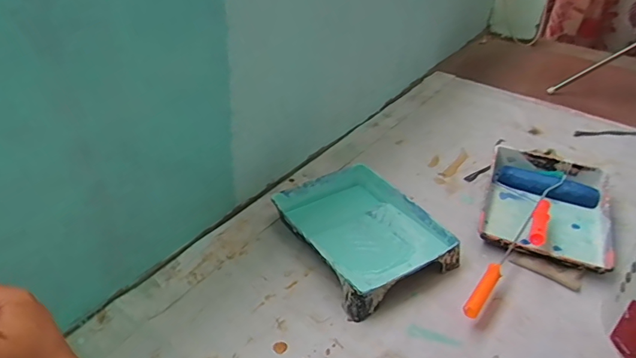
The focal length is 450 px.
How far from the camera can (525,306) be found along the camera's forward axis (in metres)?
0.862

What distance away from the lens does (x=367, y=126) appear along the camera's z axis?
1.341 m

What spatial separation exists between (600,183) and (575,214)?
139 mm

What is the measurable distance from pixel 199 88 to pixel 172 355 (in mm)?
466

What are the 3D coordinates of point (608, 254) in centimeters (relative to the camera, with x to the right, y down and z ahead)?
(58.4, 15.2, 91.5)

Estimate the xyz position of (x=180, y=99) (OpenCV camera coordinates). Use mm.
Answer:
(-243, -141, 805)

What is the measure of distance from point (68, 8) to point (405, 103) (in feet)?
3.484

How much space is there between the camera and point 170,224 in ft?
2.954

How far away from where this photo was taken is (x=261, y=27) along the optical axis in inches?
40.12

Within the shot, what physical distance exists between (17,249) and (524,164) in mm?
1067

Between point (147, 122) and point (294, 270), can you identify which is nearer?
point (147, 122)

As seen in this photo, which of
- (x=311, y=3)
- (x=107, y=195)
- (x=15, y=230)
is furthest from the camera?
(x=311, y=3)

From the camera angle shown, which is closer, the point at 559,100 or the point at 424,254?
the point at 424,254

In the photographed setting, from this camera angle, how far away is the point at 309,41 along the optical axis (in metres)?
1.127

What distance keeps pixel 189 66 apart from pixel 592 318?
0.860 metres

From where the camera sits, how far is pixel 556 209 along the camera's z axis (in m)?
1.023

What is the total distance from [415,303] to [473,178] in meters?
0.442

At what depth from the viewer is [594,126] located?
137.8 cm

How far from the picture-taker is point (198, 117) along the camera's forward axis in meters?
0.848

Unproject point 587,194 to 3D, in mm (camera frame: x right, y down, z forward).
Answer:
(617, 36, 1041)

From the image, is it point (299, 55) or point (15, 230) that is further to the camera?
point (299, 55)

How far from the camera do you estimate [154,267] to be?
2.978ft

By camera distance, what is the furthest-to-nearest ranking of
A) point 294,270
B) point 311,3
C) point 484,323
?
point 311,3, point 294,270, point 484,323
